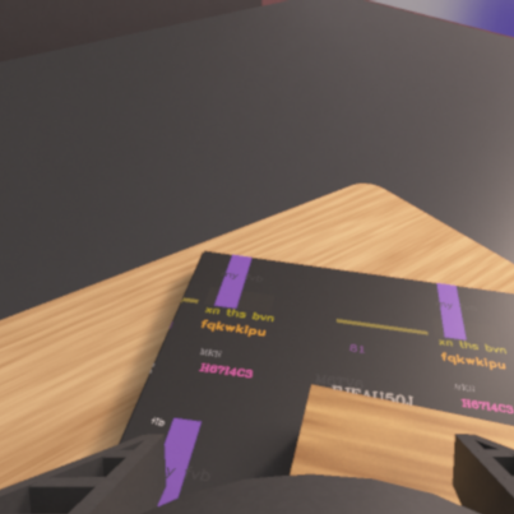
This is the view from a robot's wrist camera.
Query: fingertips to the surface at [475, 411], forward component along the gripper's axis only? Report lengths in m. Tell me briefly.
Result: The surface at [475, 411] is 0.053 m ahead.
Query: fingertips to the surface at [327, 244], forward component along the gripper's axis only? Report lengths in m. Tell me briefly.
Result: The surface at [327, 244] is 0.142 m ahead.
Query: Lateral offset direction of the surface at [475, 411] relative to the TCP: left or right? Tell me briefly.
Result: Going by the photo, right.
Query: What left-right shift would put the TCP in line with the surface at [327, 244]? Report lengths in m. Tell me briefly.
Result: Maybe 0.008 m right.
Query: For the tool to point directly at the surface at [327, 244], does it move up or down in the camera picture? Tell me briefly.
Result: In the picture, up.
